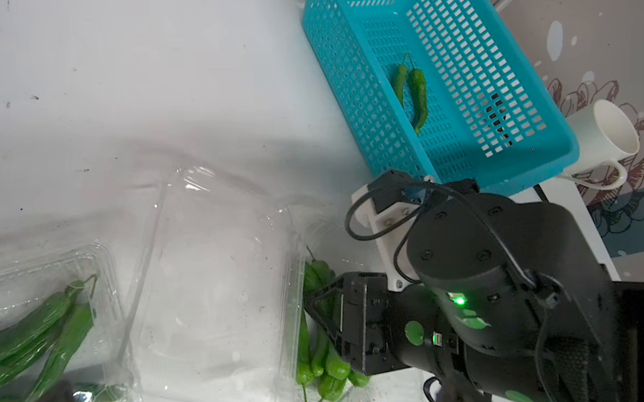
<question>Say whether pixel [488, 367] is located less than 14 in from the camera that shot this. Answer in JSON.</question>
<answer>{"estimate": true}</answer>
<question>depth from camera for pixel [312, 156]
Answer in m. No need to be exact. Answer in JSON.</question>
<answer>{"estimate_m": 0.44}</answer>
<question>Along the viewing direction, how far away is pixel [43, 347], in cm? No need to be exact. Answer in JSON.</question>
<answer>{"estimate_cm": 23}</answer>
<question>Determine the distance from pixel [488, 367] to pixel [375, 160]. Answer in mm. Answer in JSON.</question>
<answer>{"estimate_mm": 262}</answer>
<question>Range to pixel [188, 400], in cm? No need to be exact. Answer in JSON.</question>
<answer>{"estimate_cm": 29}</answer>
